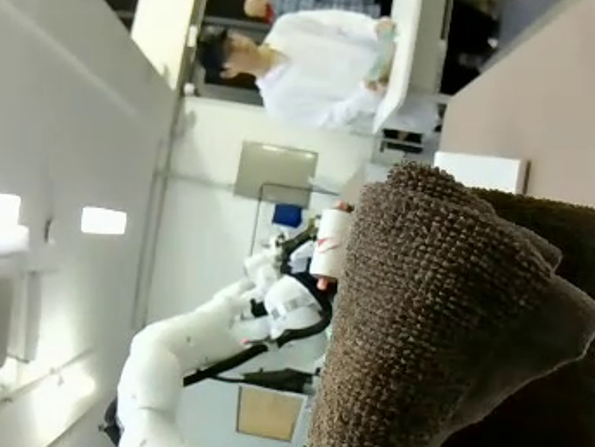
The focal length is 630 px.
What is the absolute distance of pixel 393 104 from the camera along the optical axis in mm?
1944

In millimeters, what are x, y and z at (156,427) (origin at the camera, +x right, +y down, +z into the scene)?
(-227, 319, 955)

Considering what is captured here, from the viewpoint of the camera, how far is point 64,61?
11.515ft

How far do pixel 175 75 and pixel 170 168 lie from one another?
825mm

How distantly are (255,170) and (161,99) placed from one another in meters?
1.022

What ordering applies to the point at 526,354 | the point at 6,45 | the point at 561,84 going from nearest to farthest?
the point at 526,354, the point at 561,84, the point at 6,45

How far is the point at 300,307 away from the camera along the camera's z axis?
1218mm

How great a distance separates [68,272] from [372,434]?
4198 mm

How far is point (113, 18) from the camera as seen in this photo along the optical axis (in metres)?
4.145

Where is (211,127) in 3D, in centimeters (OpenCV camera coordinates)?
(-75.3, -85.4, 553.5)

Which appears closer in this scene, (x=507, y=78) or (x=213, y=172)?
(x=507, y=78)

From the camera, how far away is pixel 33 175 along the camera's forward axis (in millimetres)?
3350

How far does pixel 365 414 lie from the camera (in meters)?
0.107

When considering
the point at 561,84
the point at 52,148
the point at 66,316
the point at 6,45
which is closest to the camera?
the point at 561,84

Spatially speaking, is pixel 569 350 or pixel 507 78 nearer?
pixel 569 350

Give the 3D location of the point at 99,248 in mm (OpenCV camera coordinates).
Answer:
(-1461, 163, 4530)

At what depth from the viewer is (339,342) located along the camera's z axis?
118 mm

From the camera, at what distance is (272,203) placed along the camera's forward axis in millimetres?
5506

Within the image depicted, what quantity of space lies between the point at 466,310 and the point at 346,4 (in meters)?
4.025

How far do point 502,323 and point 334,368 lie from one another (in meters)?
0.032

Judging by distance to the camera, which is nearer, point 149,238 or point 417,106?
point 417,106

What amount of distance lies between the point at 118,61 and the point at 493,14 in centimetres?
262.0

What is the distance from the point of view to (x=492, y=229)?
0.106m
